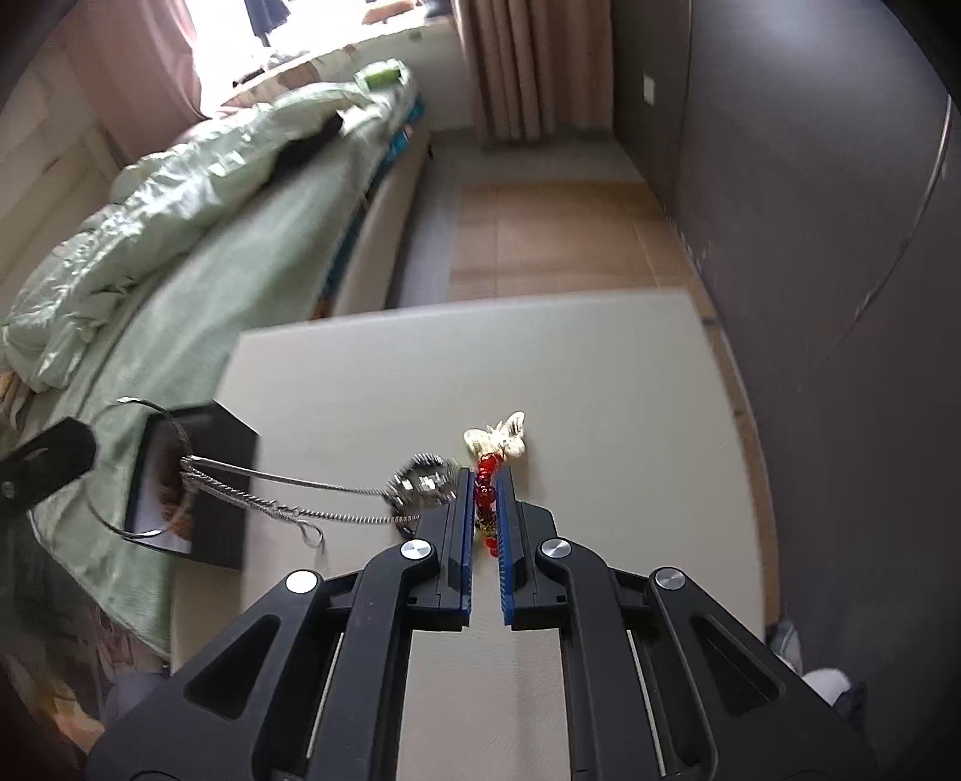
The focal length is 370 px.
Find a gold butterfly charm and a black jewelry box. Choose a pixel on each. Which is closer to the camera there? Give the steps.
Gold butterfly charm: pixel (502, 440), depth ≈ 23.5 cm
Black jewelry box: pixel (218, 524), depth ≈ 19.7 cm
Compare the depths: 19.7 < 23.5
Answer: black jewelry box
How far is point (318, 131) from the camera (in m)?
0.58
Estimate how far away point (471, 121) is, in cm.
136.3
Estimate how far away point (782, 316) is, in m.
0.52
